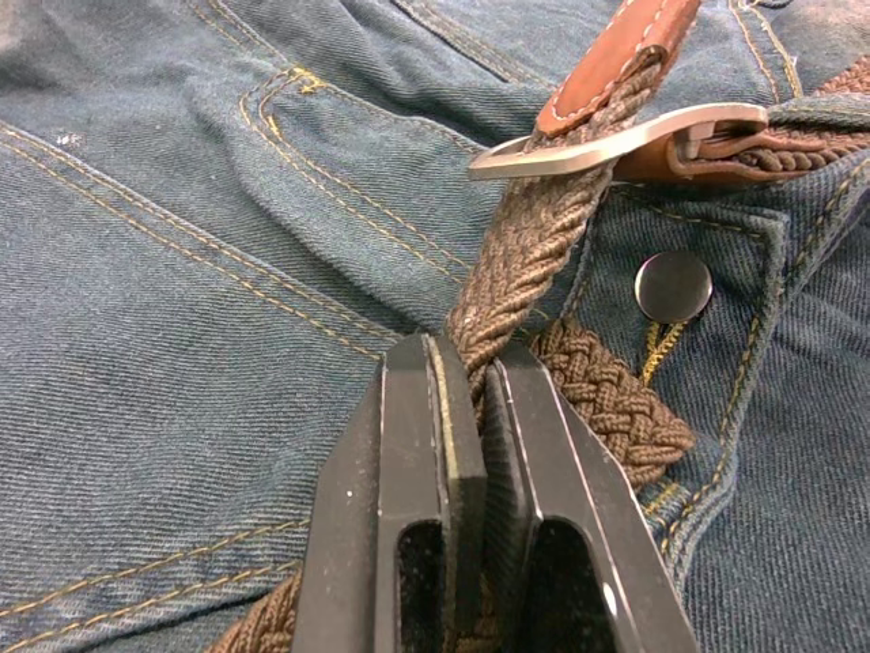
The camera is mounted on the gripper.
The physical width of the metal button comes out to 1.4 centimetres.
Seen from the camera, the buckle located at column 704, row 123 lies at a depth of 8.6 centimetres.
